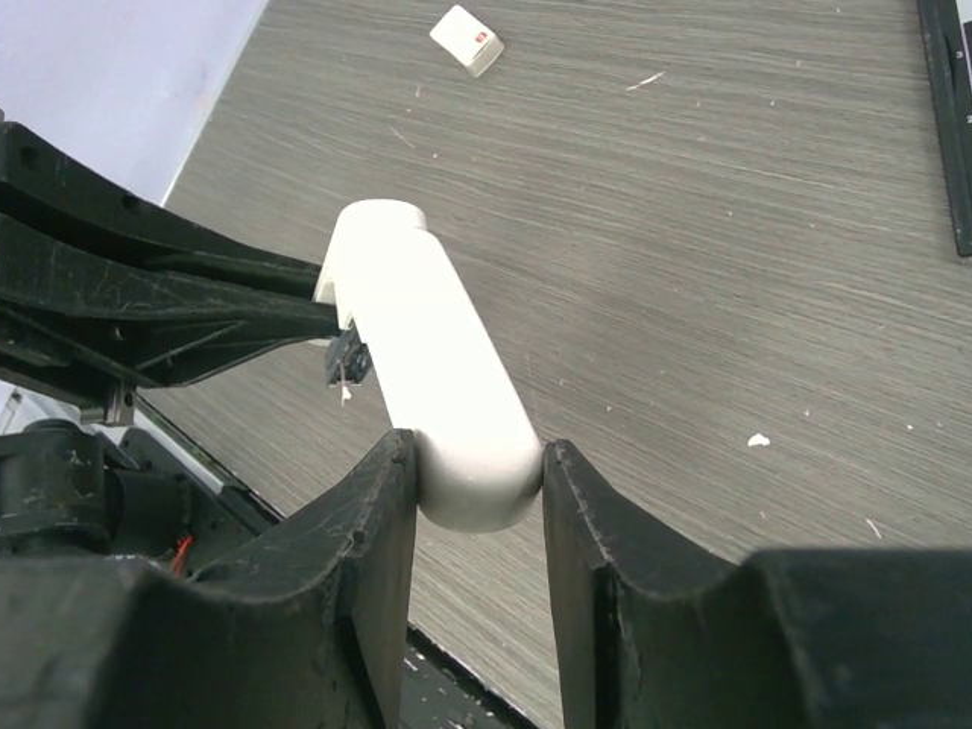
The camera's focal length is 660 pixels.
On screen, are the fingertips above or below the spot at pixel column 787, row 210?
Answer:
Below
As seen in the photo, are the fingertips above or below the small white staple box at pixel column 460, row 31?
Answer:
Below
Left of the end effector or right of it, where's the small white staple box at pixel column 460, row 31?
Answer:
Left
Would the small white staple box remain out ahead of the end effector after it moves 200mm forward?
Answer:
Yes
